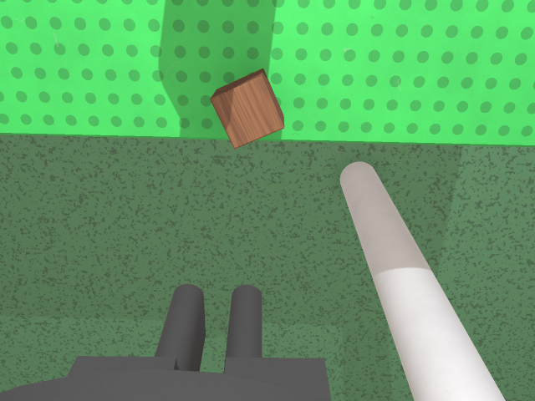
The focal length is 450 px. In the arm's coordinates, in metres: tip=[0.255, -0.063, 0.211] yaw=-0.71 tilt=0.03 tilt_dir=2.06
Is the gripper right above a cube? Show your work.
Cube: pixel (248, 109)
Where the gripper would land: (254, 122)
Offset right in the picture ≈ -0.004 m
Offset up in the picture ≈ 0.009 m
Picture right, in the arm's axes = (cos(yaw), sin(yaw)) = (cos(-0.71), sin(-0.71)) = (0.758, -0.652)
Picture up, in the arm's axes = (-sin(yaw), cos(yaw)) = (0.652, 0.758)
Move = offset right * picture right + offset up * picture up = -0.004 * (0.758, -0.652) + 0.009 * (0.652, 0.758) = (0.003, 0.009) m
Target = tip + move = (0.255, -0.063) + (0.003, 0.009) = (0.258, -0.054) m
Distance to move = sqrt(0.003^2 + 0.009^2) = 0.009 m
Lined up (within 0.02 m)? 0.009 < 0.02, so yes
